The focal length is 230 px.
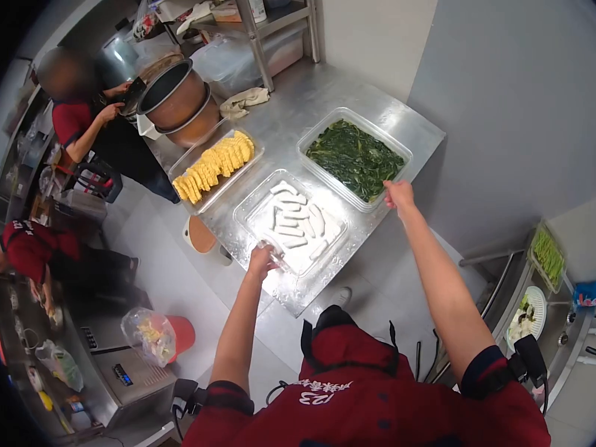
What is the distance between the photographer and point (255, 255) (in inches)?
20.95

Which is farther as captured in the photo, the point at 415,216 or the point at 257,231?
the point at 257,231

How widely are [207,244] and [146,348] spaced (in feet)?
2.629

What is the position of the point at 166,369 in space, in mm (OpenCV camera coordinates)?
(-933, 988, 1132)

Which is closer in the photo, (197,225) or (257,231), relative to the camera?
(257,231)

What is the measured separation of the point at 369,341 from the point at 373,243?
2.660 feet

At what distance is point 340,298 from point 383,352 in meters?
0.840

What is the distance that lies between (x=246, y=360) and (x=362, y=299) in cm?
105.4

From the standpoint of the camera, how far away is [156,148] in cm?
83.0

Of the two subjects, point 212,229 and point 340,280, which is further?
point 340,280

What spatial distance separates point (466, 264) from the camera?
1.165 m

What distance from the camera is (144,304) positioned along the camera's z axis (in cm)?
133.7

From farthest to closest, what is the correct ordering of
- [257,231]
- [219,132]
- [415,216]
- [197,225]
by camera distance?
1. [197,225]
2. [219,132]
3. [257,231]
4. [415,216]

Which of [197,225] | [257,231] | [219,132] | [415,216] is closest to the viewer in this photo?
[415,216]

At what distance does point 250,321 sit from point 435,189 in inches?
42.72

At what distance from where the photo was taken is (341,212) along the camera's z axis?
0.628 m

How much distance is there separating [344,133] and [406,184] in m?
0.246

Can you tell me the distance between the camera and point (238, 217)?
619 mm

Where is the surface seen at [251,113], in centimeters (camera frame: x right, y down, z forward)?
(-18.1, -41.0, 78.1)

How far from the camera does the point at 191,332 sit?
1289 millimetres

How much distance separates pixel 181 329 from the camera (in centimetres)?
122.4

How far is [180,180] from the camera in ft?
2.245

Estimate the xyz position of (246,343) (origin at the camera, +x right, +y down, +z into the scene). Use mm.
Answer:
(-98, 213, 363)
